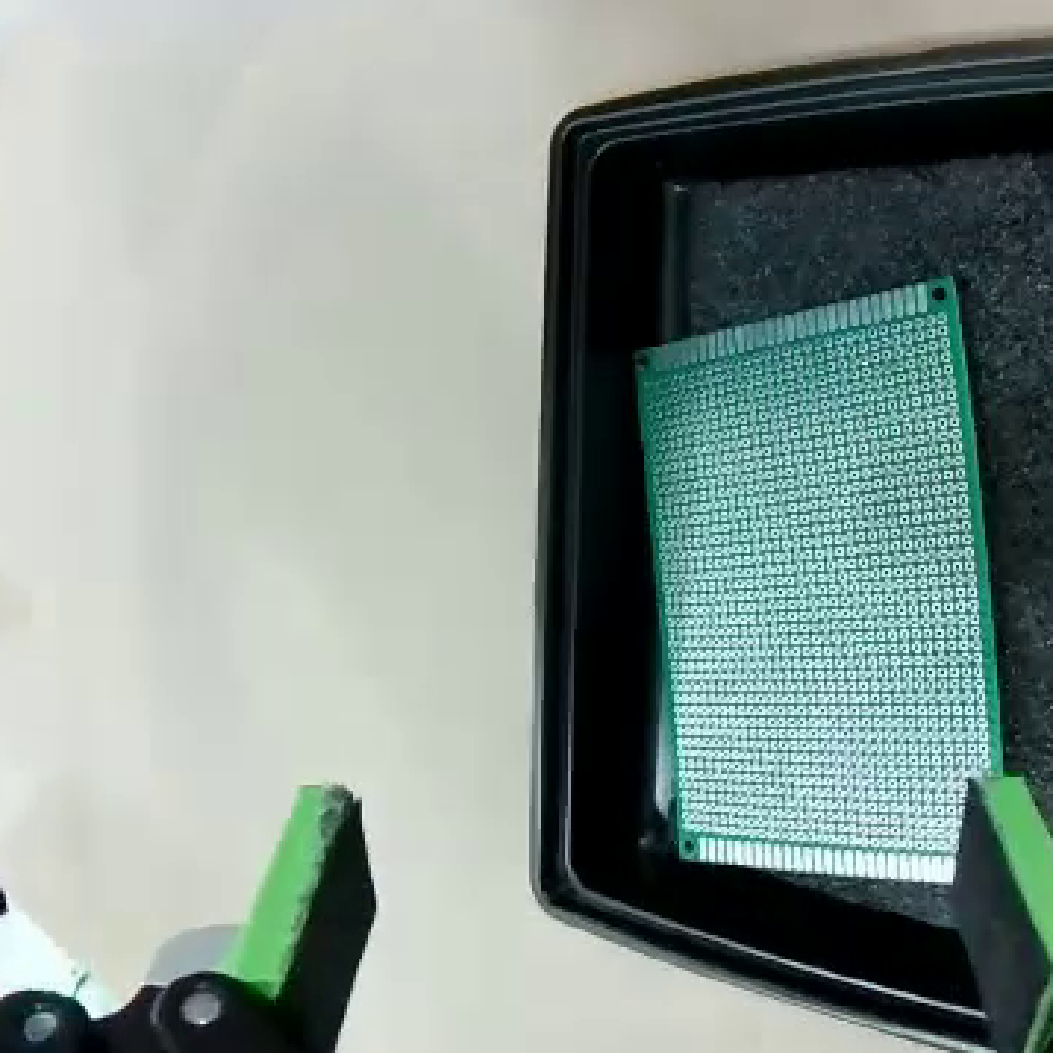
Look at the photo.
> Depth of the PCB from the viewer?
8.5 inches
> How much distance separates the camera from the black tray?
9.2 inches
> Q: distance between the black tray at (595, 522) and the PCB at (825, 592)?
2.1 inches
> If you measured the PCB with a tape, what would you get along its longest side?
4.8 inches
